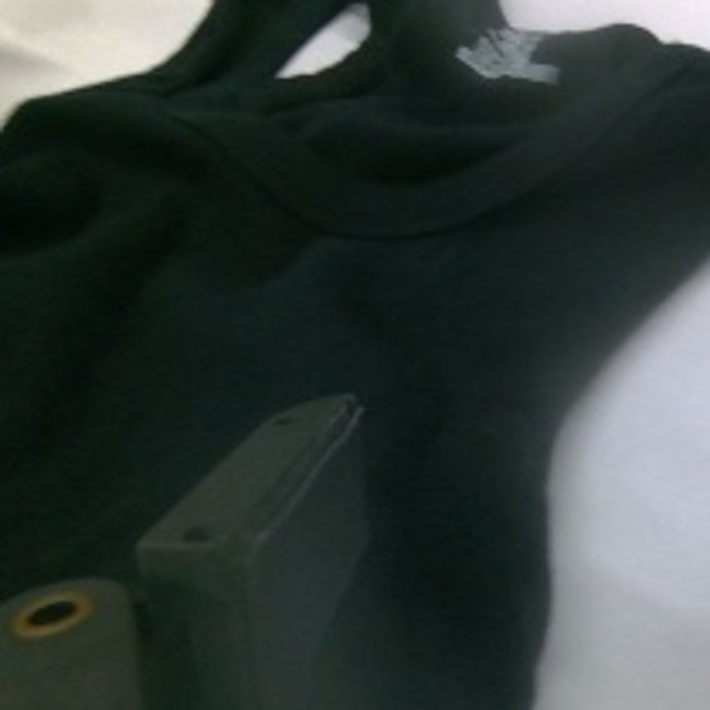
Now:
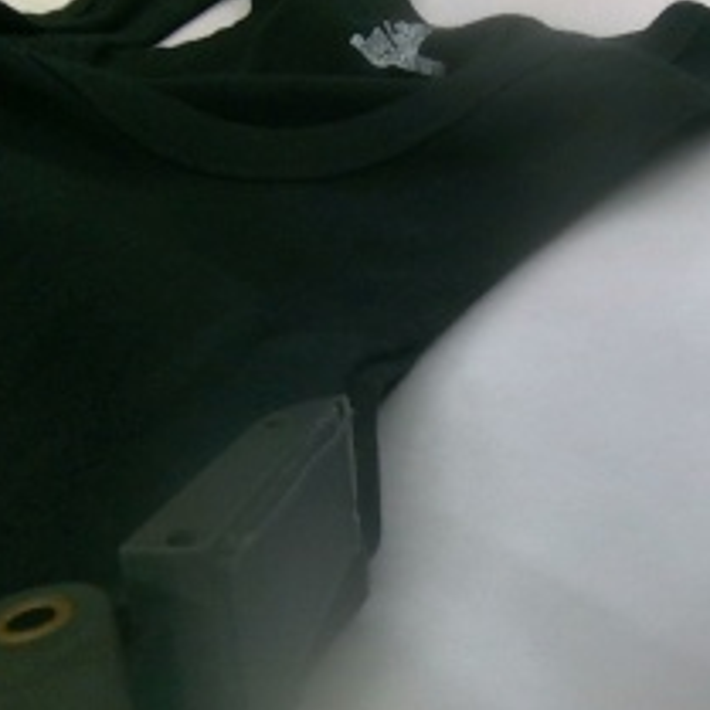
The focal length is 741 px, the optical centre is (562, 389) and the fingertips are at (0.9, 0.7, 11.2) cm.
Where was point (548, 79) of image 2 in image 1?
[667, 106]
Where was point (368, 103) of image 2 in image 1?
[490, 148]
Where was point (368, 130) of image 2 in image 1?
[491, 175]
